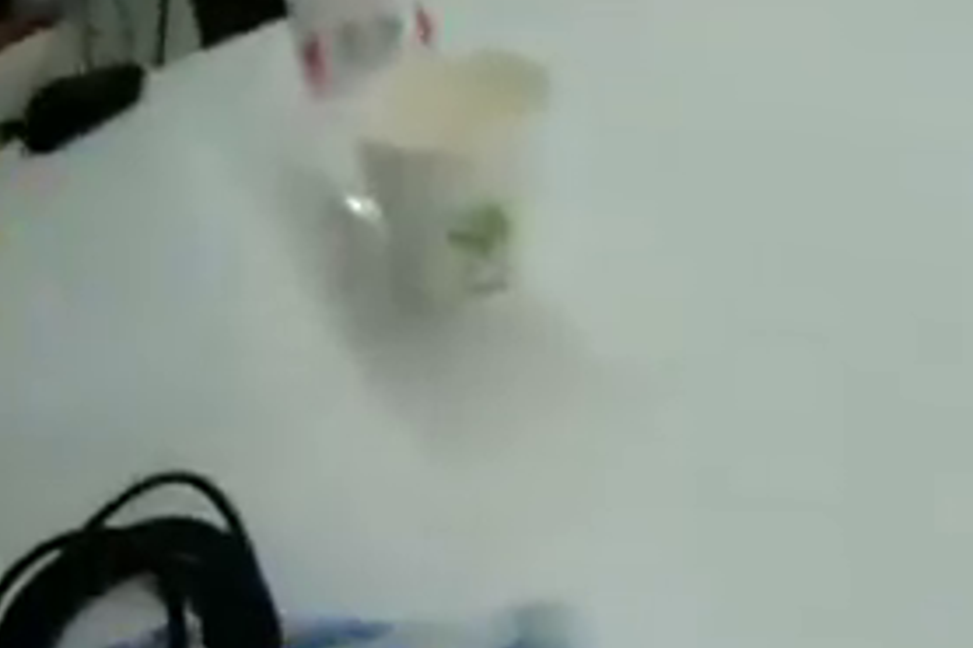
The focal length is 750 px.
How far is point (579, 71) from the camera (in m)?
0.407
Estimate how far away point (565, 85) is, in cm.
39.4
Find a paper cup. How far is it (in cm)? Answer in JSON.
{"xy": [446, 120], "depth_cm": 21.9}
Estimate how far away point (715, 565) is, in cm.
20.1
